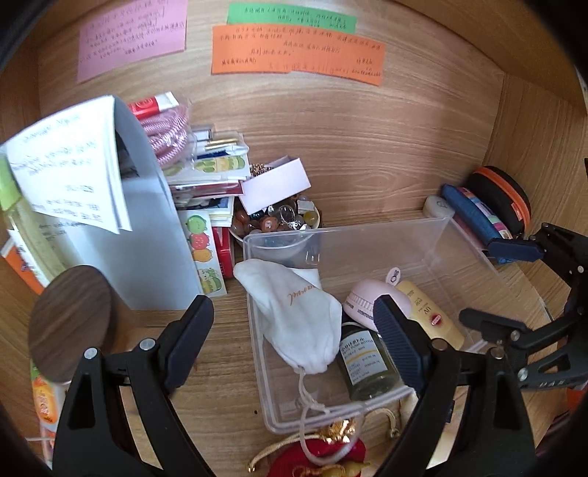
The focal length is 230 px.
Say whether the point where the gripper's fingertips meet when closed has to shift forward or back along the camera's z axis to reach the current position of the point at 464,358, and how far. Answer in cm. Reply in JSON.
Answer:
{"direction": "back", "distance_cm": 7.3}

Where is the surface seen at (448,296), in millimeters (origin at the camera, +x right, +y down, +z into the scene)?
(206, 78, 242)

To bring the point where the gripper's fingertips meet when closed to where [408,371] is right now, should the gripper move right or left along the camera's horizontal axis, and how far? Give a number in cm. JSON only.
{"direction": "right", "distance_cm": 4.3}

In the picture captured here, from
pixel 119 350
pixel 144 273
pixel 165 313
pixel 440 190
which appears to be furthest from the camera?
pixel 440 190

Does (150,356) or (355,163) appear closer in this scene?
(150,356)

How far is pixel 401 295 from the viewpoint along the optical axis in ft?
0.571

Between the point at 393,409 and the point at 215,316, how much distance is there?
0.658ft

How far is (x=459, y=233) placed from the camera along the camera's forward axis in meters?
0.227

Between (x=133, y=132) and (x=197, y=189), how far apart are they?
7.5 centimetres

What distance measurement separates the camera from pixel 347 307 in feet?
0.610

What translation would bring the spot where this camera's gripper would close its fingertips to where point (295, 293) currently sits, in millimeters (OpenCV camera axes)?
(2, 7, 35)

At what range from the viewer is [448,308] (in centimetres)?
22.8

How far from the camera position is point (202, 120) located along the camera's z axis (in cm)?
22.0

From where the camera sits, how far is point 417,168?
337 mm

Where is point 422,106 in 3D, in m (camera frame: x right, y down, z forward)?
(0.196, -0.199, 0.261)

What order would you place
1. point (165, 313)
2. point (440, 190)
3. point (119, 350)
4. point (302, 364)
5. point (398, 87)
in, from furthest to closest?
point (440, 190), point (398, 87), point (165, 313), point (302, 364), point (119, 350)

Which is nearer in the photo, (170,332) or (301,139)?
(170,332)

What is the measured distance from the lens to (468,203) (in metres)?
0.314

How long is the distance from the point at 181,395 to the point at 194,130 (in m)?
0.250

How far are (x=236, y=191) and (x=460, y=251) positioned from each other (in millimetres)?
269

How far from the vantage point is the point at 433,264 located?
27.3 centimetres

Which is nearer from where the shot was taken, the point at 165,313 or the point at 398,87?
the point at 165,313

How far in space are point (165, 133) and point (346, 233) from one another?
191 millimetres

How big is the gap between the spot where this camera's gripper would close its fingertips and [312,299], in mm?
42

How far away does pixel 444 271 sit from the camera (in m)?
0.262

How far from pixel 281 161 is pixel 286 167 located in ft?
0.205

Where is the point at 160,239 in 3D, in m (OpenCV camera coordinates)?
(-0.109, 0.001, 0.162)
